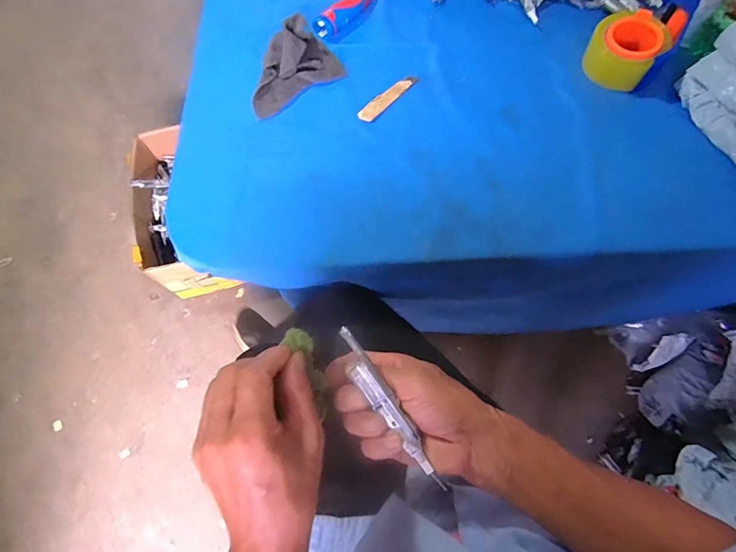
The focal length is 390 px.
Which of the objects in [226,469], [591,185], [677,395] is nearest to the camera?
[226,469]

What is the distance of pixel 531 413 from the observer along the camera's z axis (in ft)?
3.409

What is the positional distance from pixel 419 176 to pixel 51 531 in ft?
3.772

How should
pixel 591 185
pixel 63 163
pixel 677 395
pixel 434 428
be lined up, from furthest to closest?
pixel 63 163 → pixel 677 395 → pixel 591 185 → pixel 434 428

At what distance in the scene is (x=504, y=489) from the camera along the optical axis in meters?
0.310

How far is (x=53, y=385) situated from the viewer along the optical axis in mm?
1077

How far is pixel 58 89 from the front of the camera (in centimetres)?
138.2

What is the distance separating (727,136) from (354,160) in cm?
50.0

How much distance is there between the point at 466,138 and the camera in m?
0.545

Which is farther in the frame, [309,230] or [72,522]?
[72,522]

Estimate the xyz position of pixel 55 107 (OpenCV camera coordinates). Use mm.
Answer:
(-1049, -570, 1371)

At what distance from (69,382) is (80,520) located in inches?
13.31

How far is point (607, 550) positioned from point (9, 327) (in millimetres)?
1435

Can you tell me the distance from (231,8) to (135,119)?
2.994 ft

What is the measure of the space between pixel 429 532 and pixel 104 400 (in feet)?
3.402

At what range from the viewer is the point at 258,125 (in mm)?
552

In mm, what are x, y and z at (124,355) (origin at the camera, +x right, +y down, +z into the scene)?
(-653, 214, 1093)

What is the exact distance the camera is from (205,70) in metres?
0.602

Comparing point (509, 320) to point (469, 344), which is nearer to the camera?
point (509, 320)

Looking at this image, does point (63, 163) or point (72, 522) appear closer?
point (72, 522)

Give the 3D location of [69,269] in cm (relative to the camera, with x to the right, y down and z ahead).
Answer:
(-88.3, -2.0, 121.0)

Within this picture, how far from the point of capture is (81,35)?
1422 millimetres

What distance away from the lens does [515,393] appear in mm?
1053
